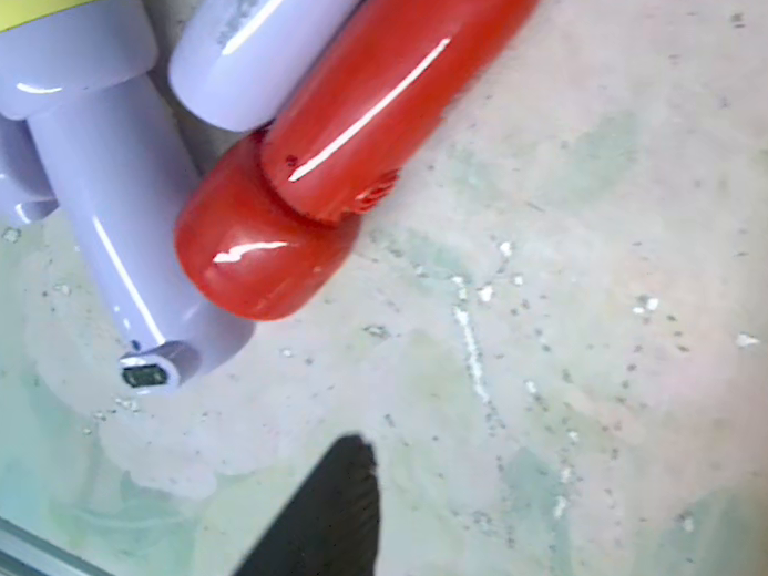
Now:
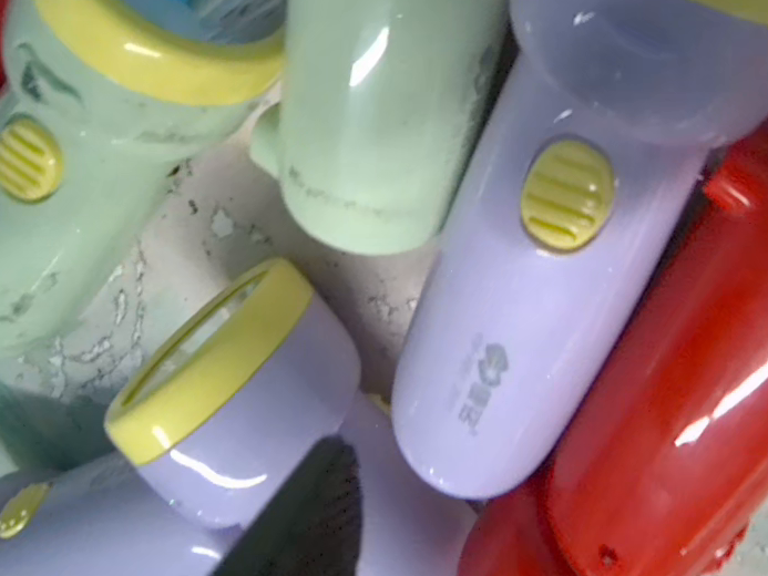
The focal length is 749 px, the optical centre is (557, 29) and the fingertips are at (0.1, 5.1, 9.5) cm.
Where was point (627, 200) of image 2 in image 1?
out of view
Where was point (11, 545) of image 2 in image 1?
out of view
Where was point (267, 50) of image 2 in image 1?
out of view
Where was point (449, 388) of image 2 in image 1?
[214, 19]
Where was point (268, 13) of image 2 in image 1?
out of view
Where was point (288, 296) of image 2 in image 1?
out of view
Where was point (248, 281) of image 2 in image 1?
out of view
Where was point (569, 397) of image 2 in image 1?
[297, 62]
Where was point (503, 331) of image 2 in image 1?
out of view
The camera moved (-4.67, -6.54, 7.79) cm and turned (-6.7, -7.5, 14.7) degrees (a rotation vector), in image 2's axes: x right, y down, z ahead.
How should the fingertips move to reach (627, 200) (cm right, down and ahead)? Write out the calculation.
Match in image 1: out of view, so can't triangulate
Depth by eye ≈ 11.5 cm
Right of the camera ≈ 1.1 cm
Down from the camera ≈ 2.4 cm
Offset = (right, down, depth) - fingertips = (1.1, 2.4, 11.5) - (0.1, 5.1, 9.5) = (1.0, -2.7, 2.0) cm
Between the fingers? no
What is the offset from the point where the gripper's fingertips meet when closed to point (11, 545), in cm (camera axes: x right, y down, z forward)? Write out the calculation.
Match in image 1: out of view, so can't triangulate
Depth by eye ≈ 20.4 cm
Right of the camera ≈ -15.0 cm
Down from the camera ≈ 13.1 cm
Offset = (right, down, depth) - fingertips = (-15.0, 13.1, 20.4) - (0.1, 5.1, 9.5) = (-15.1, 8.0, 10.9) cm
Between the fingers? no
